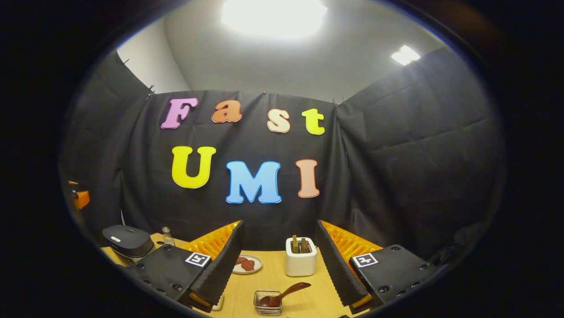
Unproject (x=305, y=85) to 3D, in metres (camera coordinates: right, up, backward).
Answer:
(0.477, 1.724, -2.651)

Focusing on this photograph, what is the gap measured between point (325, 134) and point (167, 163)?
135.7 cm

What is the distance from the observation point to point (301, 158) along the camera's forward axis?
1152 mm

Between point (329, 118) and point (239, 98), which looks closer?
point (239, 98)

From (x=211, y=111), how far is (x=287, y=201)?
100.9 centimetres

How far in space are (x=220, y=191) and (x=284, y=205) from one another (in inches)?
18.06

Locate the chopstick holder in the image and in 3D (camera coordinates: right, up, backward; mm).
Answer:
(301, 262), at (74, -451, -429)

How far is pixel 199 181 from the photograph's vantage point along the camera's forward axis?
0.859 metres

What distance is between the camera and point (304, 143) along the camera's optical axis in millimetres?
1211

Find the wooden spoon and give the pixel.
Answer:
(300, 286)

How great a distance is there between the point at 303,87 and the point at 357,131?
218.1 centimetres

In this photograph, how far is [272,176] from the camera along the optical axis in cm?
102.8

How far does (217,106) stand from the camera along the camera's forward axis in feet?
3.589

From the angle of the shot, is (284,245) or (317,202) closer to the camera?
(284,245)

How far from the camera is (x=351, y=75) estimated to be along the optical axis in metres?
2.160

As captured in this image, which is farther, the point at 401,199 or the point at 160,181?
the point at 160,181

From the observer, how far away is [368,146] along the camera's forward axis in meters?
0.963

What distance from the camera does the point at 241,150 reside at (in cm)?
103.6

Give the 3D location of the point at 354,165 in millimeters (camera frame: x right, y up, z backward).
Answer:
(575, -53, -1070)
